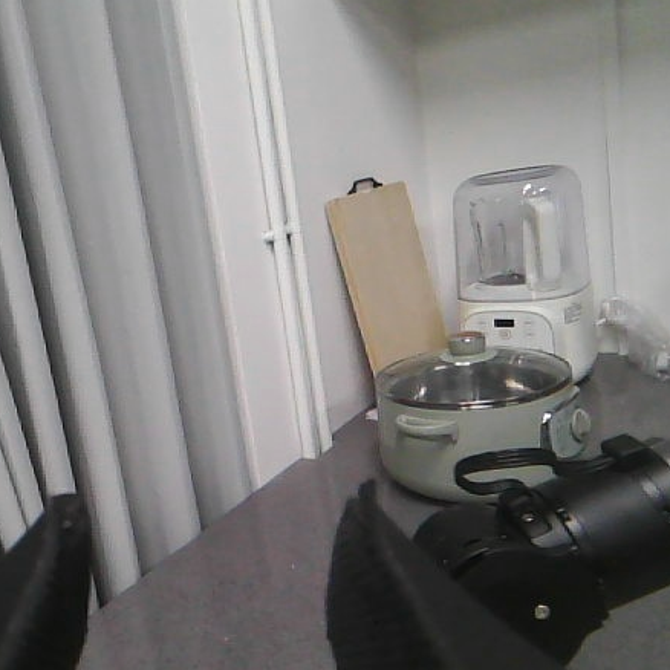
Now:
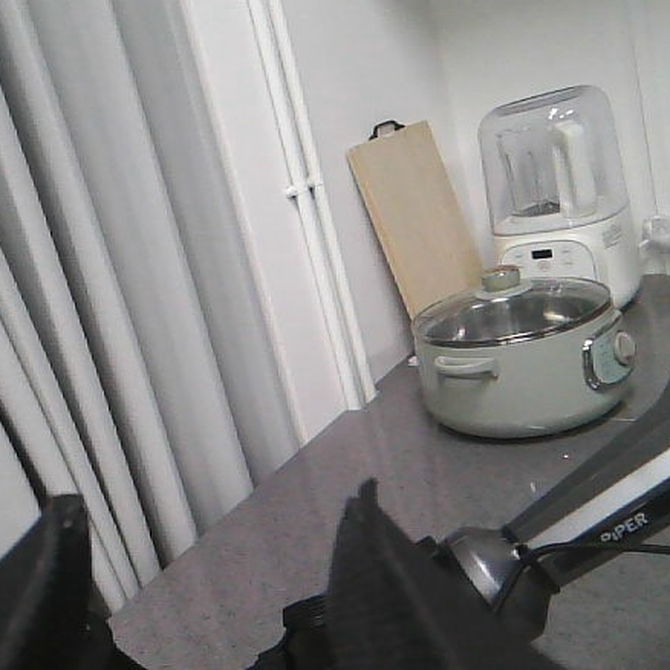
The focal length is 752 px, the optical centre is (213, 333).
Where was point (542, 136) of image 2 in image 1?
[514, 209]
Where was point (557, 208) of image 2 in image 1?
[522, 280]
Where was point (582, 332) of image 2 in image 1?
[541, 405]
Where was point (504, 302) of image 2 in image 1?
[467, 366]
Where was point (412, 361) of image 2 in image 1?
[369, 415]
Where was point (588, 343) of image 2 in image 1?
[546, 416]
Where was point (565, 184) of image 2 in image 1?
[531, 257]
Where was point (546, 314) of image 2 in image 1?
[507, 383]
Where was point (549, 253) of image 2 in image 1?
[512, 322]
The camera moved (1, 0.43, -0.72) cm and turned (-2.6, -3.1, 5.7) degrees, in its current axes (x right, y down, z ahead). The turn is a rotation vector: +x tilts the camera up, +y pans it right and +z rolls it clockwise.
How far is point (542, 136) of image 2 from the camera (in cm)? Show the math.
Same point in image 1: (514, 209)
Lens distortion: small
With the camera's turn undone = (514, 209) rotated by (2.6, 3.1, -5.7) degrees = (549, 138)
Shift in x = 549 - 542 = 7 px, too small to triangulate
Estimated depth ~ 123.5 cm
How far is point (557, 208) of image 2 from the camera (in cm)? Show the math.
Same point in image 1: (522, 280)
Lens distortion: small
With the camera's turn undone = (522, 280) rotated by (2.6, 3.1, -5.7) degrees = (564, 210)
Shift in x = 564 - 557 = 7 px, too small to triangulate
Estimated depth ~ 124.7 cm
